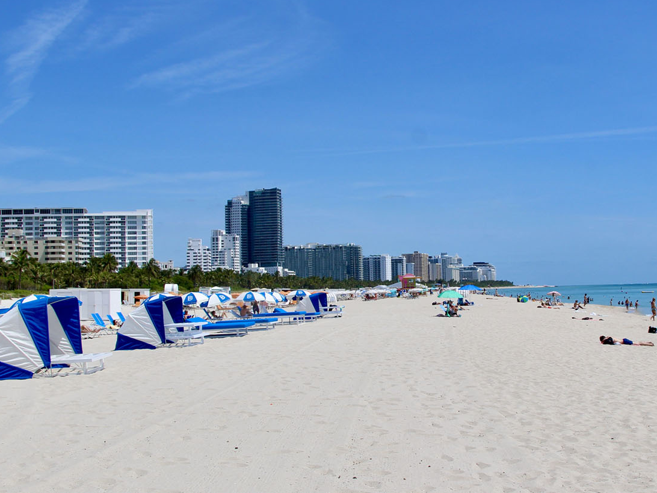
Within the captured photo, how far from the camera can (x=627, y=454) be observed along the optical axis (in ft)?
19.9

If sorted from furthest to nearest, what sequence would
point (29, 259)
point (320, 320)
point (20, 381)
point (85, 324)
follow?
1. point (29, 259)
2. point (320, 320)
3. point (85, 324)
4. point (20, 381)

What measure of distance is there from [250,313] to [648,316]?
2523 cm

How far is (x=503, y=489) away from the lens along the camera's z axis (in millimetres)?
5153

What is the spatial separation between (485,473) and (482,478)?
0.14m

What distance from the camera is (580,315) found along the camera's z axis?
36843mm

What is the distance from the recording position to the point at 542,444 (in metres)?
6.49

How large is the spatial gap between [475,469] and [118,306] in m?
27.9

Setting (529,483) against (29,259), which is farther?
(29,259)

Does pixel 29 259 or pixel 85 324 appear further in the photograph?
pixel 29 259

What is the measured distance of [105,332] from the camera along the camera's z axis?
2497 cm

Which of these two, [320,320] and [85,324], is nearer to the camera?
[85,324]

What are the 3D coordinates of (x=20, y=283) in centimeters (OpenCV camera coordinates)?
(-3308, 402, 7325)

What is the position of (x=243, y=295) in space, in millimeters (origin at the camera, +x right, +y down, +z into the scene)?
(-5228, 3089, 40830)

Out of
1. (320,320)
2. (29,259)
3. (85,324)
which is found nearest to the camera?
(85,324)

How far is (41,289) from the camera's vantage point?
71861 mm

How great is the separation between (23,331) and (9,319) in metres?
0.39

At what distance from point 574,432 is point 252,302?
31019 mm

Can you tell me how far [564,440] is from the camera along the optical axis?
662 cm

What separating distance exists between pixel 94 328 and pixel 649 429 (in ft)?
71.7

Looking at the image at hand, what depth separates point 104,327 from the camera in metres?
25.8

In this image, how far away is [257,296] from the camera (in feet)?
125

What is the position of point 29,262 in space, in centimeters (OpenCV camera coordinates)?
(-3255, 175, 7400)
